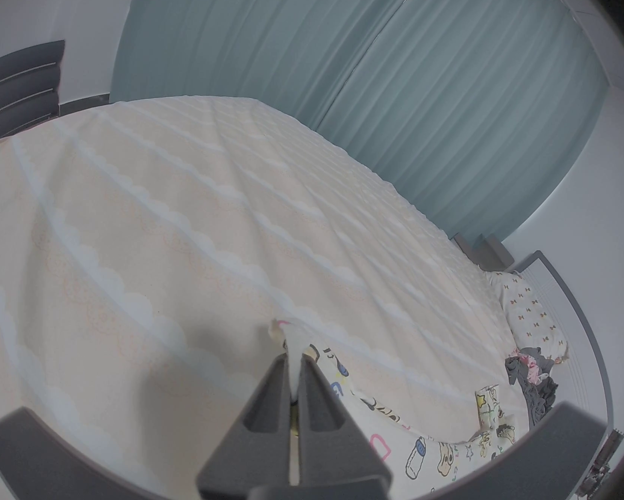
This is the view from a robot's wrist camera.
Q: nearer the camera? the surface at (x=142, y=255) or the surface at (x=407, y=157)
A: The surface at (x=142, y=255).
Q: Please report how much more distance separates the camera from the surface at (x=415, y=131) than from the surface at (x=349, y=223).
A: About 62.5 cm.
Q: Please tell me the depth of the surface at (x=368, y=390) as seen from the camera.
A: About 13.9 cm.
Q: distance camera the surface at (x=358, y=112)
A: About 92.9 cm.
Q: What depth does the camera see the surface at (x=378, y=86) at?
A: About 82.9 cm.
